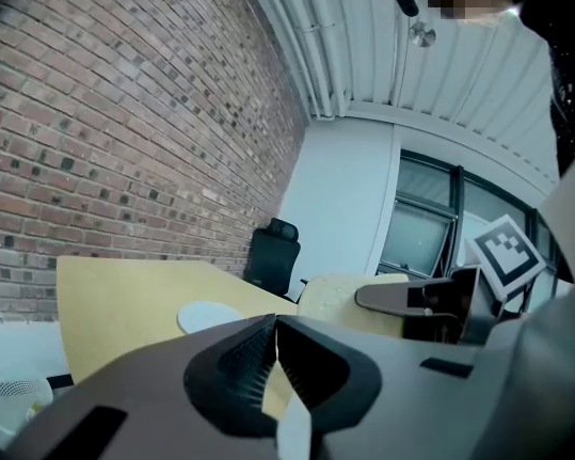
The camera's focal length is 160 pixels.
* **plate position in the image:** x=209, y=315
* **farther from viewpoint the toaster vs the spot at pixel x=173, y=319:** can't see any toaster
